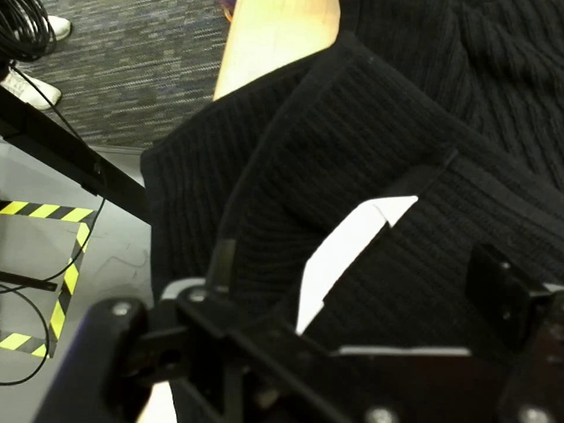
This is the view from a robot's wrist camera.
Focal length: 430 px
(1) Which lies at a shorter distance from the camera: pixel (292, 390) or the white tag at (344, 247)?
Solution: Of pixel (292, 390) and the white tag at (344, 247), nearest the camera position is pixel (292, 390).
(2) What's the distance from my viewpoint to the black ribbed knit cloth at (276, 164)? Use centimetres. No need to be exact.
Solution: From the viewpoint of this photo, the black ribbed knit cloth at (276, 164) is 21 cm away.
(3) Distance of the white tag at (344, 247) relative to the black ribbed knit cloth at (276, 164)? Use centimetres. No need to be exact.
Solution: Measured in 3D, the distance from the black ribbed knit cloth at (276, 164) to the white tag at (344, 247) is 6 cm.
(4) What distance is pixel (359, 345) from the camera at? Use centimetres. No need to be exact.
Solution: Measured from the camera, pixel (359, 345) is 17 cm away.
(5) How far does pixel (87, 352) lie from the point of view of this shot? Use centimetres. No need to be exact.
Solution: Pixel (87, 352) lies at roughly 9 cm from the camera.
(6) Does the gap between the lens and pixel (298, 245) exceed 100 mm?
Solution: yes
